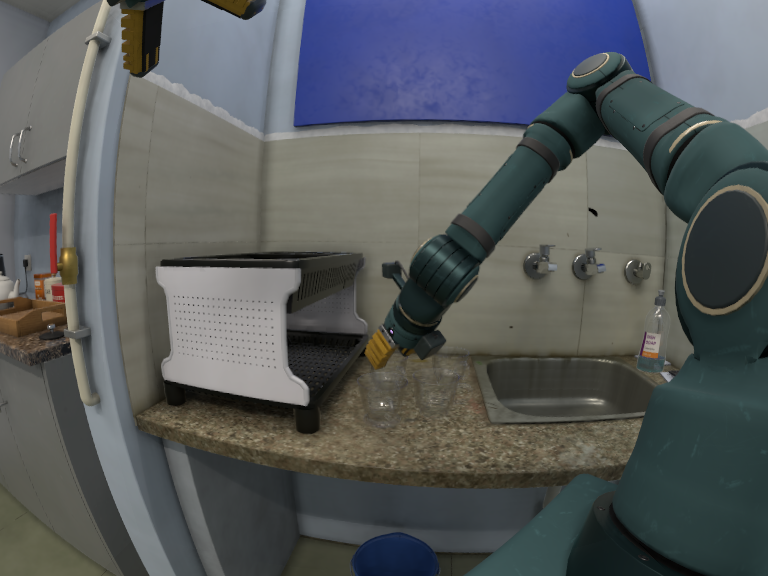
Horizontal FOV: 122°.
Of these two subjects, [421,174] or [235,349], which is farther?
[421,174]

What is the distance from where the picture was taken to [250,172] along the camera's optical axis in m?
0.940

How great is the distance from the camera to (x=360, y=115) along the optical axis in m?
0.939

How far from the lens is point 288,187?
1.005 meters

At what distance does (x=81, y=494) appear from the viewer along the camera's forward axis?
59.0cm

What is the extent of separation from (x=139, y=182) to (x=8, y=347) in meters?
0.564

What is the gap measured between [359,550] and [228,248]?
0.951m

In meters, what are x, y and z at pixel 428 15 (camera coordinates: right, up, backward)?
(0.134, 0.822, -0.870)

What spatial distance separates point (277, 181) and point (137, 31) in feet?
2.682

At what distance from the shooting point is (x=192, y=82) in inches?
24.75

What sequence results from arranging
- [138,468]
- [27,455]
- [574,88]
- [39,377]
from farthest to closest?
[27,455]
[39,377]
[138,468]
[574,88]

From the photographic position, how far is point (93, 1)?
3.419ft

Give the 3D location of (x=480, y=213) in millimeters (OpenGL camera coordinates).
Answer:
(111, 86, -402)

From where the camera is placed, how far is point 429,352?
18.93 inches

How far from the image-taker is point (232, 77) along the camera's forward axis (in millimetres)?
779

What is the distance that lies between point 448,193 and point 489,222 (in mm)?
578

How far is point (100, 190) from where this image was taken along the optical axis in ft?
1.454

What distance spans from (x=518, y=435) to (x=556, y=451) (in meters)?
0.076

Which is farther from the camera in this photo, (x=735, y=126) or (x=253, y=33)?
(x=253, y=33)

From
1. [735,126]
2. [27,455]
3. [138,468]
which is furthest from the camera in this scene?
[27,455]

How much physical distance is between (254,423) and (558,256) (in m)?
0.854

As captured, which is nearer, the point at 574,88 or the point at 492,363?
the point at 574,88

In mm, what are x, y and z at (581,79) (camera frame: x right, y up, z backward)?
(248, 262, -354)
